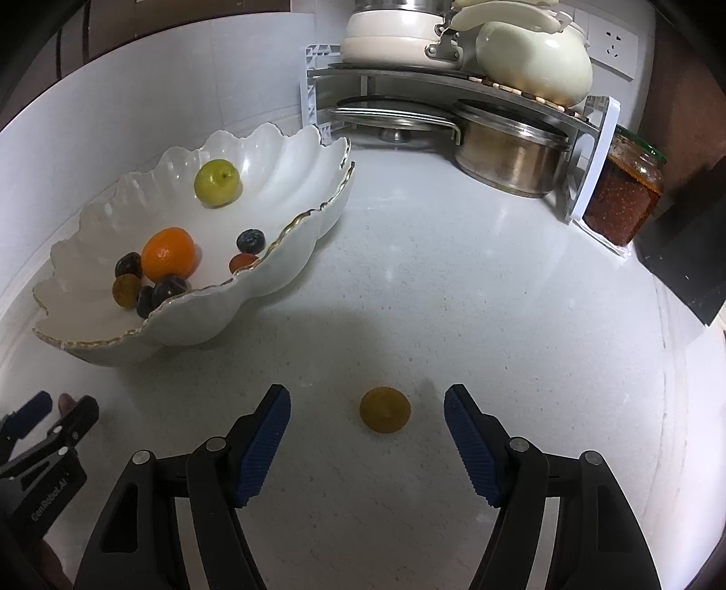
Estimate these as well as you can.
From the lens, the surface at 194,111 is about 9.9 inches away.
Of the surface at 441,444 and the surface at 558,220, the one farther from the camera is the surface at 558,220.
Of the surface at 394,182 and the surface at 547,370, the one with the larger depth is the surface at 394,182.
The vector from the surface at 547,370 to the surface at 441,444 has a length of 3.4 inches.
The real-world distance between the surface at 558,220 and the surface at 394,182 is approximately 8.0 inches.
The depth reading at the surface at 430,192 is 10.9 inches.
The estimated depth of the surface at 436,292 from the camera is 7.2 inches.
